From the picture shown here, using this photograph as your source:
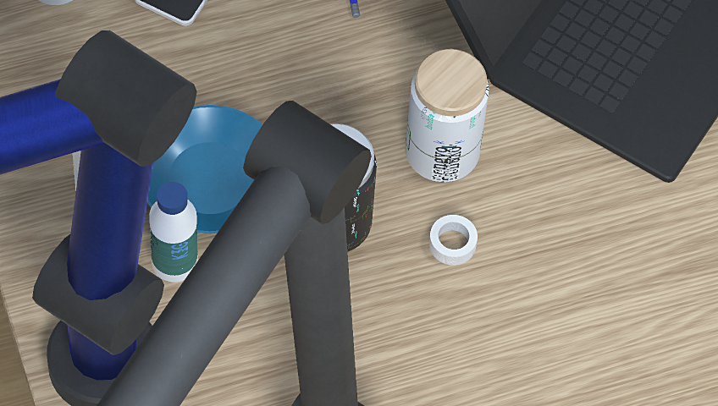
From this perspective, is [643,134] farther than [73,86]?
Yes

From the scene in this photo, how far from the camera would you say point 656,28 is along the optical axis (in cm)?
334.3

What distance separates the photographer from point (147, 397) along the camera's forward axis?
2.357 m

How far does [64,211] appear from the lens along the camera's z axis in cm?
322.9

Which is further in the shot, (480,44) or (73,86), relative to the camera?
(480,44)

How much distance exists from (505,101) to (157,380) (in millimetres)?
1024

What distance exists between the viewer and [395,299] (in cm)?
319.5

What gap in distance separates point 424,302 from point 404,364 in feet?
0.242

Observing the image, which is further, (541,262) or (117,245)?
(541,262)

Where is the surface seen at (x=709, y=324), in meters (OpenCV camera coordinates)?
(0.356, 0.123, 3.194)

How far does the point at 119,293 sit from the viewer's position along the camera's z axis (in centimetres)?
295.5

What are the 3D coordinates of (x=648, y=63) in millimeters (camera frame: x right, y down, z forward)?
(305, -147, 3323)

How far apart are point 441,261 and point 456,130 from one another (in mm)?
145

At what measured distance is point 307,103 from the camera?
10.824 feet

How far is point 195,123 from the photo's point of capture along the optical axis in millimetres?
3266

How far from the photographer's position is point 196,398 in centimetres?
313.5

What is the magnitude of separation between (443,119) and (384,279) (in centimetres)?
18.2
